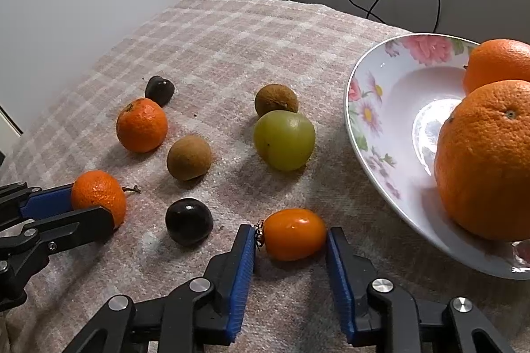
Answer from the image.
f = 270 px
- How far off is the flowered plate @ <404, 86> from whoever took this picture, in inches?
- 6.3 inches
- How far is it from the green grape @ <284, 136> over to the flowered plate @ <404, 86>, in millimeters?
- 89 millimeters
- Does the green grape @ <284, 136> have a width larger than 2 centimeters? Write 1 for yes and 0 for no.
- 1
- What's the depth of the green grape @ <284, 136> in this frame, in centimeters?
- 13.8 centimeters
